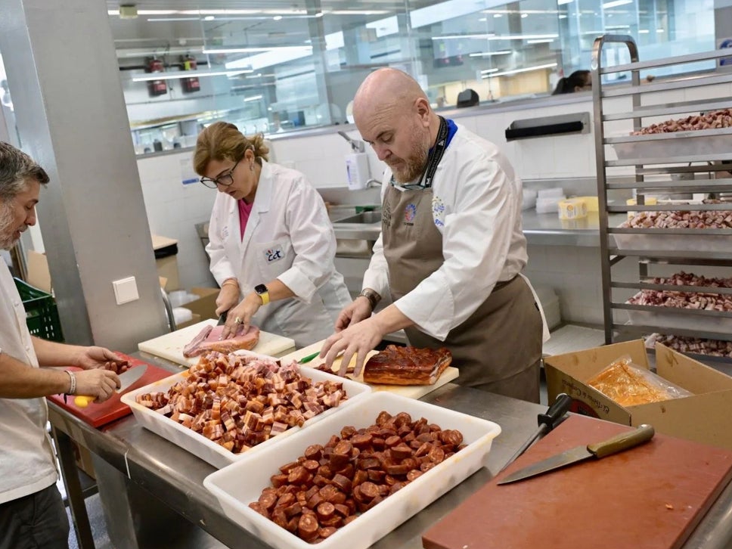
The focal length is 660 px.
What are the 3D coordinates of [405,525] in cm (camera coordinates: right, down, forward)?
(8, 51, 135)

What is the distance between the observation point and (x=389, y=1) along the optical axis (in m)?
5.55

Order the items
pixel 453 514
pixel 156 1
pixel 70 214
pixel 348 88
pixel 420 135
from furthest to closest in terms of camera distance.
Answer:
pixel 156 1
pixel 348 88
pixel 70 214
pixel 420 135
pixel 453 514

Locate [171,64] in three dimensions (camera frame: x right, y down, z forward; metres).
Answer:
(-2.27, -2.45, 7.68)

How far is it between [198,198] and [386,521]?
557cm

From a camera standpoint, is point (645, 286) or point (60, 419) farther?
point (645, 286)

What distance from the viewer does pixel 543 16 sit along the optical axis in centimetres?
459

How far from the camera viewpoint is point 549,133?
420cm

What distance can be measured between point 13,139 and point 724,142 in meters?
5.99

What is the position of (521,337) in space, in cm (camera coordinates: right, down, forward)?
(54, 22, 235)

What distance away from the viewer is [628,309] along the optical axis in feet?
10.4

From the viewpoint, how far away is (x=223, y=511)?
58.3 inches

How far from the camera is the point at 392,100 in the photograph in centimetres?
208

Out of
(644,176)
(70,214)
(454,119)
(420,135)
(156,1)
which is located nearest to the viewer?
(420,135)

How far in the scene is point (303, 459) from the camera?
1520 millimetres

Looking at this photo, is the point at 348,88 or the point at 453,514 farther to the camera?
the point at 348,88

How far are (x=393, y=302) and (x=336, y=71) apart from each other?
4.26 metres

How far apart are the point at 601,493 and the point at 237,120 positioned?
20.1ft

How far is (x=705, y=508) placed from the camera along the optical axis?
1.23m

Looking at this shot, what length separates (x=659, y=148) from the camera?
285 centimetres

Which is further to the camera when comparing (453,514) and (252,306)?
(252,306)

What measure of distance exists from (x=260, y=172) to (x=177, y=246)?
10.3 ft

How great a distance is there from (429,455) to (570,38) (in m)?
3.77
